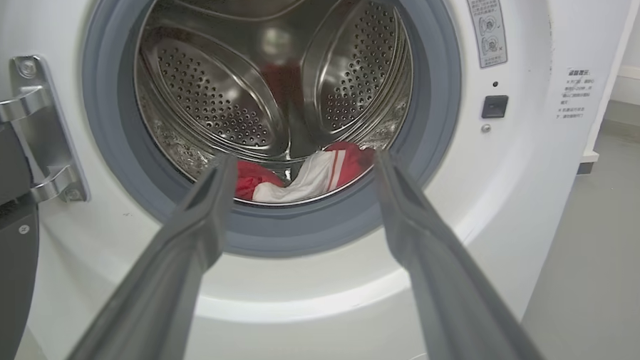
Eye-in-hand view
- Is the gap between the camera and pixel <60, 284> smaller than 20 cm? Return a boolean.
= false
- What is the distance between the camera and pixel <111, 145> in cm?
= 32.3
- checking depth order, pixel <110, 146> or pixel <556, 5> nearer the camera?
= pixel <556, 5>
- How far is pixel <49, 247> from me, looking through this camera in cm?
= 35.3
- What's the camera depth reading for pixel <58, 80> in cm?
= 28.9
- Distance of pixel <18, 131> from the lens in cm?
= 28.5
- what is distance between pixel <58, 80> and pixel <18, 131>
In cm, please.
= 5.4
